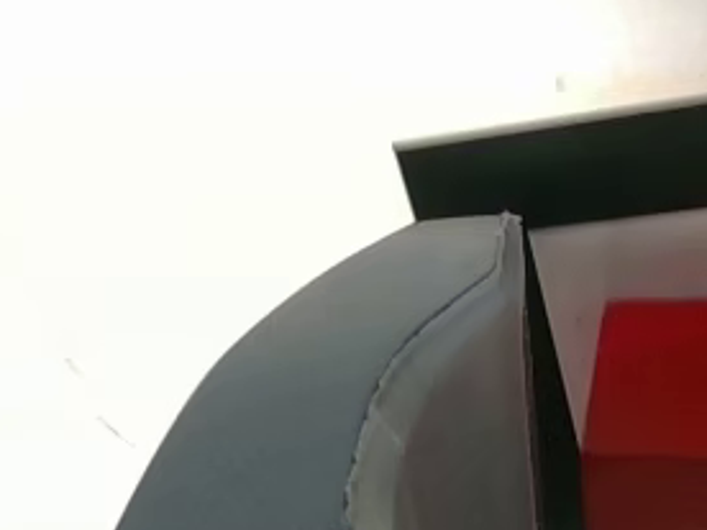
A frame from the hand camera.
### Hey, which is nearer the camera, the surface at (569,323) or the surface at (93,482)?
the surface at (569,323)

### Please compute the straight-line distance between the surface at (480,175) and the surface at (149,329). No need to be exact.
~3 inches

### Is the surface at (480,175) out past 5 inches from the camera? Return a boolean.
true

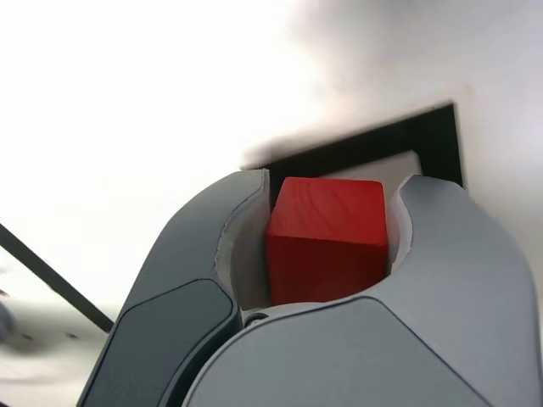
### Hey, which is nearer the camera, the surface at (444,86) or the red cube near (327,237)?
the red cube near (327,237)

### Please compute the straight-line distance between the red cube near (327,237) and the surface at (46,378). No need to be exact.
~16 inches

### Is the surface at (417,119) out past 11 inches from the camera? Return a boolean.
false

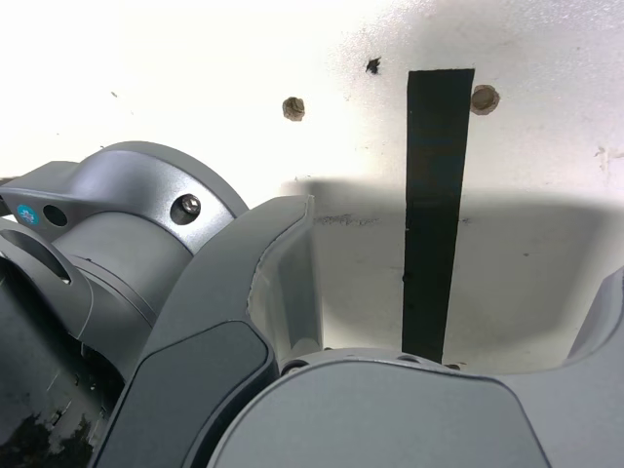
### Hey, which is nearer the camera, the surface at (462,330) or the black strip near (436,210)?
the black strip near (436,210)

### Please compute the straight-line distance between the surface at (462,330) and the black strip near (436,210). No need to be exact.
~3 inches

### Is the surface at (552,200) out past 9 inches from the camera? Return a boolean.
false

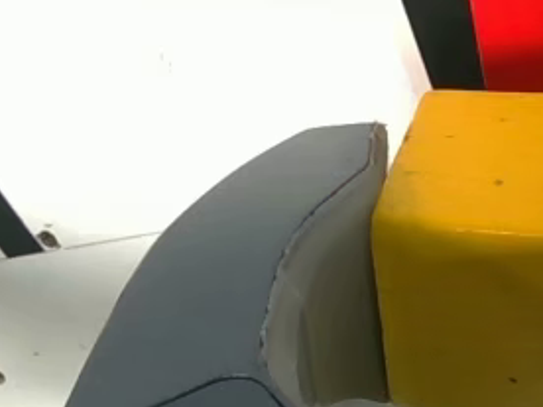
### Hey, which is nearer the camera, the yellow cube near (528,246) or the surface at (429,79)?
the yellow cube near (528,246)

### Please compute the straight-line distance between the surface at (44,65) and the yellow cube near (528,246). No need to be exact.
~8 inches

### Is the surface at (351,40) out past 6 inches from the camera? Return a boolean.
true

